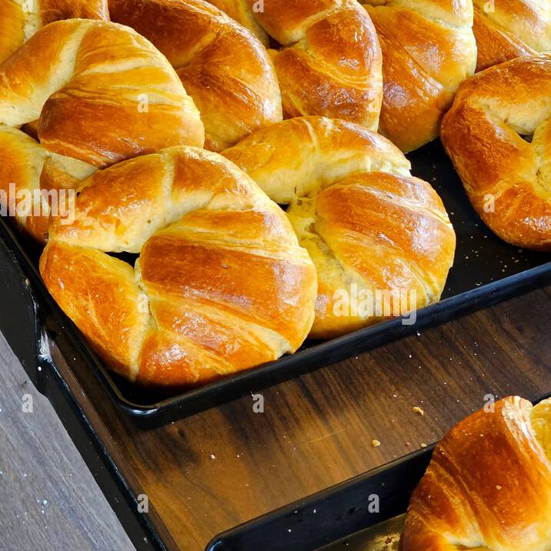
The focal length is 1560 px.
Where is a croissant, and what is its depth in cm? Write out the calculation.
Position in the image: (181, 268)
Edge pixels: (51, 225), (314, 312)
Size in the image = √((314 - 51)² + (312 - 225)²) = 277 px
Actual size ≈ 13.5 cm
Depth = focal length × actual size / size in the image = 1560 × 13.5 / 277 = 76.0 cm
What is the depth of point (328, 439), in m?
0.777
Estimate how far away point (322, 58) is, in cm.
86.6
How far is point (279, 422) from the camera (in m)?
0.783
